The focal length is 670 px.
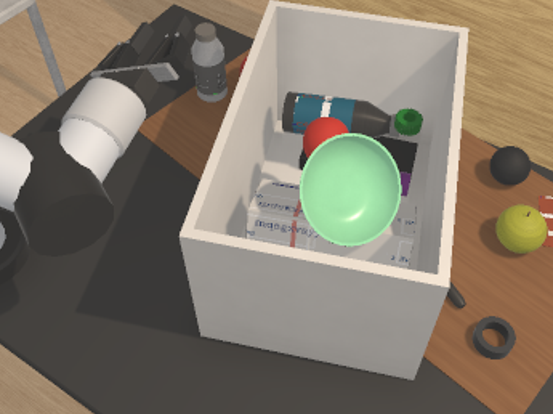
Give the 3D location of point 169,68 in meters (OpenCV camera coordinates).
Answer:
(-0.114, -0.147, 0.707)

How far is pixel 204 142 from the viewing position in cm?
101.9

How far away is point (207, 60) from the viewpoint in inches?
39.26

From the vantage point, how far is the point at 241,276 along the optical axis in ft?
2.275

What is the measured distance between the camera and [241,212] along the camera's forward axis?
887mm

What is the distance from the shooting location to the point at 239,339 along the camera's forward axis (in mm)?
817

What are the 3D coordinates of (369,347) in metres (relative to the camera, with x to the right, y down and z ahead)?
(0.104, 0.155, 0.756)

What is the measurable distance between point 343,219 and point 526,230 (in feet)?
0.874

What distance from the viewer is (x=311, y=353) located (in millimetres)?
804

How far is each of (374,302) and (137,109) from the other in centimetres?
31.4

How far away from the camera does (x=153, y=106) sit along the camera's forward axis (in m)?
1.067

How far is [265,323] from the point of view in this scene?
2.516ft

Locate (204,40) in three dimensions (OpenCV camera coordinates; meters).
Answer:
(-0.106, -0.244, 0.979)

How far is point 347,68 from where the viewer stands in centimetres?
92.2
